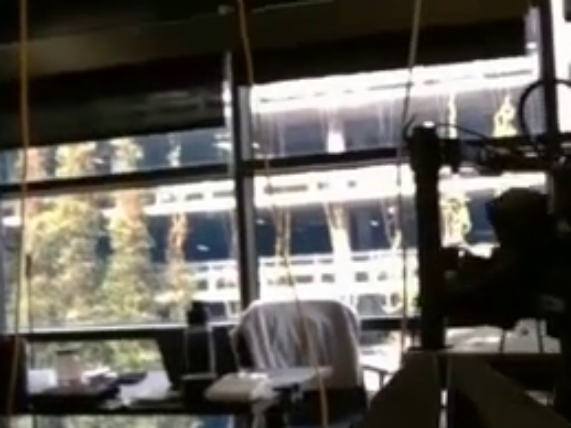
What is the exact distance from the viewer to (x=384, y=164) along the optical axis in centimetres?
339.4

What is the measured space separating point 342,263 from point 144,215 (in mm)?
1024

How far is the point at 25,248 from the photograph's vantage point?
3.829m

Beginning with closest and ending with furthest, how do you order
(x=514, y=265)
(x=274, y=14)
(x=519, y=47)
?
(x=514, y=265) < (x=519, y=47) < (x=274, y=14)

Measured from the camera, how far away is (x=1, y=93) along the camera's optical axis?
12.816 feet

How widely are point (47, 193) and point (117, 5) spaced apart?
100.3 centimetres

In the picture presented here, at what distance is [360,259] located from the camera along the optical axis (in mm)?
3419

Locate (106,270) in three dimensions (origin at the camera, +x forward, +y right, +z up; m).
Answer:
(3.699, -0.879, -0.288)

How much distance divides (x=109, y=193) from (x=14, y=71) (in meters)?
0.790

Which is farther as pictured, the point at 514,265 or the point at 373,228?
the point at 373,228

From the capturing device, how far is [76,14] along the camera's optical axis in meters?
3.755

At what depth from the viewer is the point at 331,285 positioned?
3.449 m

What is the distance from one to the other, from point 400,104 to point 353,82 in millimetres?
248

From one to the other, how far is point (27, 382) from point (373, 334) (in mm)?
1626

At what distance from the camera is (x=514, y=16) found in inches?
123.19

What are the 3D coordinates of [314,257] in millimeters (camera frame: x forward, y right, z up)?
(3483, 147, -212)

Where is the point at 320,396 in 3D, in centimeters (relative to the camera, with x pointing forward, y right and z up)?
(296.6, 15.2, -76.6)

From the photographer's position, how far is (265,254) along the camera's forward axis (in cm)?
354.6

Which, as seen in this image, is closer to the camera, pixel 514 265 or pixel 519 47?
pixel 514 265

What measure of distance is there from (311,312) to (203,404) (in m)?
1.097

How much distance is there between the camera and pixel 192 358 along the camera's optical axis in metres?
2.357

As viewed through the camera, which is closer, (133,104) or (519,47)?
(519,47)

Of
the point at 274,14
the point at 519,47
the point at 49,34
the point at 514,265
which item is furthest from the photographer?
the point at 49,34
